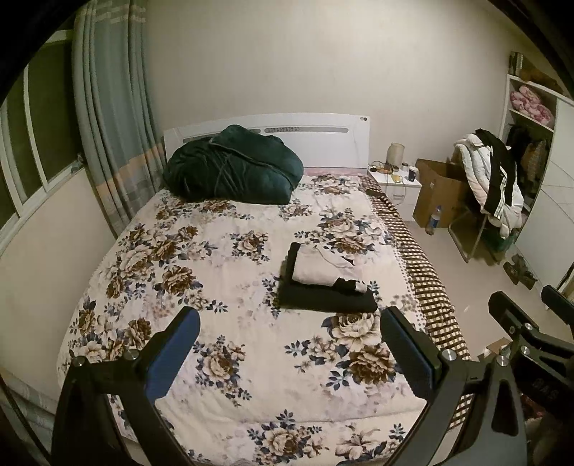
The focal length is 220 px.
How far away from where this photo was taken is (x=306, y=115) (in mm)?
1663

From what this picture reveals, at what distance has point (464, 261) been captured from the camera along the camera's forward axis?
1645mm

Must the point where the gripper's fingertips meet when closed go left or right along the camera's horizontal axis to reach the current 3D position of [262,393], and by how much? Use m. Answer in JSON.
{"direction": "left", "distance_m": 0.084}

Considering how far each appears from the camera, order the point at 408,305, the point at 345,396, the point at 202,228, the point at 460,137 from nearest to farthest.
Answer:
1. the point at 345,396
2. the point at 408,305
3. the point at 202,228
4. the point at 460,137

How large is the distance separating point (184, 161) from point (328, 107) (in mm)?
1296

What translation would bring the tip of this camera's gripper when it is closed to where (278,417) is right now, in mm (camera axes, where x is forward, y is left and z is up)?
(389, 31, -499)

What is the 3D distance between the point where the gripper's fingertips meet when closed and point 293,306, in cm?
71.9

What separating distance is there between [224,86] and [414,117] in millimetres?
1823

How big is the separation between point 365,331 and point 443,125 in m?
2.30

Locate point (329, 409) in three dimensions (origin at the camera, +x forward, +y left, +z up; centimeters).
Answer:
(53.4, -12.5, -51.5)

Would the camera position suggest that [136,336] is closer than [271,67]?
Yes

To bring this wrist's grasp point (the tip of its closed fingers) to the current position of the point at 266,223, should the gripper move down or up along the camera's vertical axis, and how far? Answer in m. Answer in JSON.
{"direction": "up", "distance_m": 0.153}

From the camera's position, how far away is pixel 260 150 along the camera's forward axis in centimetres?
146.1

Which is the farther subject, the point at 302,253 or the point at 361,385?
the point at 302,253

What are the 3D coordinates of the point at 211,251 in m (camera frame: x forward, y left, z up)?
(1.060, 0.394, -0.036)

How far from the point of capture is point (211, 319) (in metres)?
0.77

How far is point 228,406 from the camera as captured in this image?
0.53 metres

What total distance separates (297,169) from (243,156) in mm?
415

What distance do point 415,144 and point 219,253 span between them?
214.4 cm

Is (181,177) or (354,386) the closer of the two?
(354,386)

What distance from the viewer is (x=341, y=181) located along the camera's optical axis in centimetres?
164.7

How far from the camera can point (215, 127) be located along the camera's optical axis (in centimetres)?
167.9

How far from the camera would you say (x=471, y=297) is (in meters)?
1.33

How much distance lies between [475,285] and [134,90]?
3399mm

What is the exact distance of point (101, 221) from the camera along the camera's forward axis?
117.2cm

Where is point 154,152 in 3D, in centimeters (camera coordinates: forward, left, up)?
(164.0, 126.4, 85.4)

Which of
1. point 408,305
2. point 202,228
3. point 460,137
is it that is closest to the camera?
point 408,305
